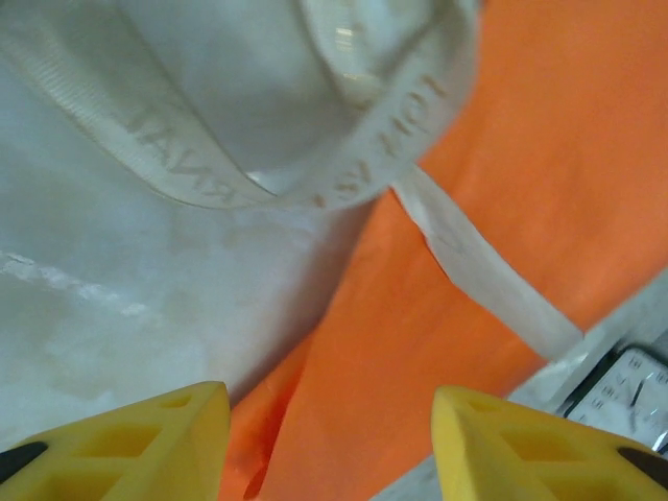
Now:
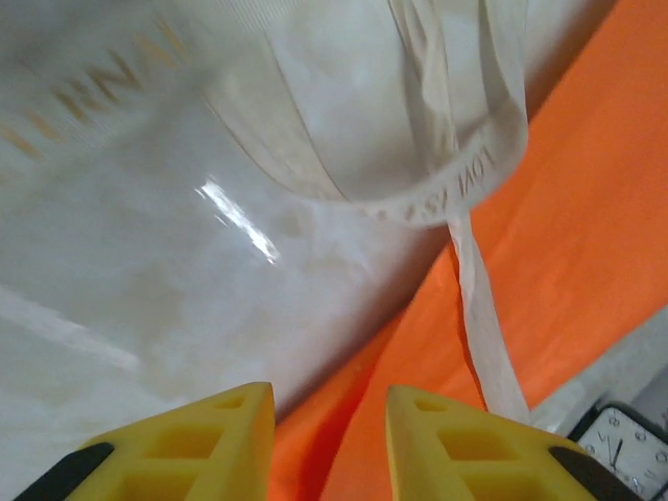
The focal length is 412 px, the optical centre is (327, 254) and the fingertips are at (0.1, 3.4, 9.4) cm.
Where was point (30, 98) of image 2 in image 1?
out of view
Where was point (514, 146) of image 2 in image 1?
[465, 64]
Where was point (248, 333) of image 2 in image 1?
[172, 318]
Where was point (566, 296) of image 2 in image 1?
[565, 232]
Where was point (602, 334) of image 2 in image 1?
[620, 270]
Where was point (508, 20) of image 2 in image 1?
out of view
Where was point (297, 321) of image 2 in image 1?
[234, 298]
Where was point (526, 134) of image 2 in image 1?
[477, 37]
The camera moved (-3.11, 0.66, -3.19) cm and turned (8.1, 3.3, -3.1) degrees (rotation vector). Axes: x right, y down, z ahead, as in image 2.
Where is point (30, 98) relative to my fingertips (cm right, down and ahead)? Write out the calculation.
In image 1: out of view, so can't triangulate
Estimated depth ≈ 9.5 cm
Right of the camera = (x − centre x) × depth / focal length = (30 − 327) × 9.5 / 412 = -6.8 cm
Down from the camera = (y − centre y) × depth / focal length = (98 − 254) × 9.5 / 412 = -3.6 cm
Offset = (right, down, depth) − fingertips = (-6.8, -3.6, 9.5) − (0.1, 3.4, 9.4) = (-6.9, -7.0, 0.1) cm
Would closing now pinch that exact spot? no
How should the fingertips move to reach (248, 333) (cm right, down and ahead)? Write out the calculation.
In image 1: (172, 318)
Lens distortion: small
With the camera's turn undone = (172, 318) rotated by (-8.1, -3.3, 3.1) degrees = (134, 372)
Shift in x = 134 − 248 = -114 px
Pixels from centre = 134 − 327 = -193 px
Depth = (focal length × move right − pixels from centre × move ahead) / shift = (412 × (-3.11) − (-193) × (-3.19)) / (-114) = (-1281.32 − 615.67) / (-114) = -1896.99 / (-114) = 16.6 cm
Right of the camera = (x − centre x) × depth / focal length = (248 − 327) × 16.6 / 412 = -3.2 cm
Down from the camera = (y − centre y) × depth / focal length = (333 − 254) × 16.6 / 412 = 3.2 cm
Offset = (right, down, depth) − fingertips = (-3.2, 3.2, 16.6) − (0.1, 3.4, 9.4) = (-3.3, -0.2, 7.2) cm
Would closing now pinch that exact spot? no
